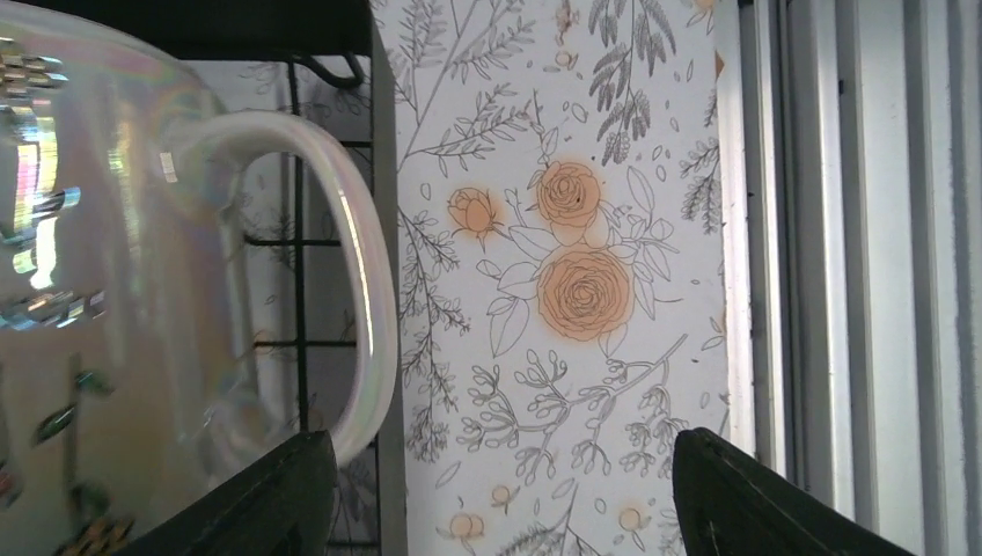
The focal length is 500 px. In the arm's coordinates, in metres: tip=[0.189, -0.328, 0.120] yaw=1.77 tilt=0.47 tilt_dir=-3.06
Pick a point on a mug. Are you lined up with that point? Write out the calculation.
Mug: at (138, 422)
Spot straight below the gripper: (487, 369)
Error right in the image: about -0.079 m
Error up in the image: about 0.004 m
Image right, in the arm's axes = (cos(yaw), sin(yaw)) = (cos(1.77), sin(1.77)) = (-0.198, 0.980)
Image up, in the arm's axes = (-sin(yaw), cos(yaw)) = (-0.980, -0.198)
Move = error right * image right + error up * image up = -0.079 * (-0.198, 0.980) + 0.004 * (-0.980, -0.198) = (0.012, -0.078) m
New position = tip + move = (0.189, -0.328) + (0.012, -0.078) = (0.201, -0.406) m
Distance to move = sqrt(0.012^2 + (-0.078)^2) = 0.079 m
Lined up (within 0.02 m)? 0.079 >= 0.02, so no
